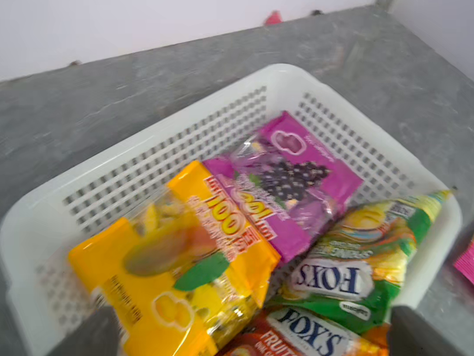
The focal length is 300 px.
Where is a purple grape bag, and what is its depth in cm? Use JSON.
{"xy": [290, 185], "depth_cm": 32.9}
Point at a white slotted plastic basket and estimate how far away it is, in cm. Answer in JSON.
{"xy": [70, 209], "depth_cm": 26.6}
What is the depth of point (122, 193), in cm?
30.0
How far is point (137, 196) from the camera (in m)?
0.317
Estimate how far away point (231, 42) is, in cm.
57.7
